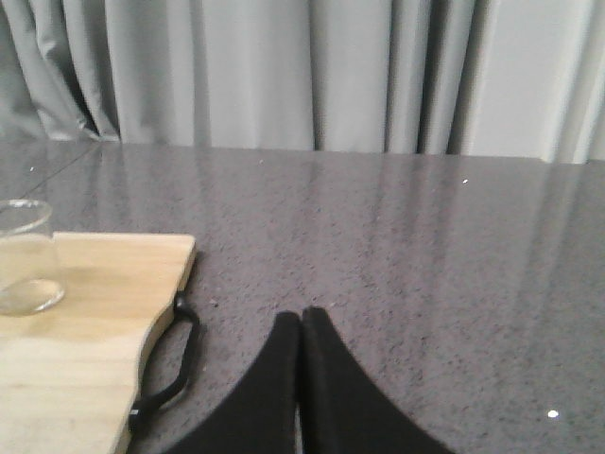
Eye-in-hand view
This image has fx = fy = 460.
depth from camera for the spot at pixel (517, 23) 64.1 cm
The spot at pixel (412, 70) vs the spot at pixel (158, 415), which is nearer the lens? The spot at pixel (158, 415)
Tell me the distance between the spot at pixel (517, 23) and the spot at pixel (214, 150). 46.3 cm
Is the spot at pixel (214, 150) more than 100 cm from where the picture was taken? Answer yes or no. No
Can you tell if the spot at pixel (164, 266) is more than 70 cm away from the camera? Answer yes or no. No
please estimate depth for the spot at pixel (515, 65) 66.5 cm
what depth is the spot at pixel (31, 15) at 62.0 cm
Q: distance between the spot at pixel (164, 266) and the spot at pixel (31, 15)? 48.3 cm
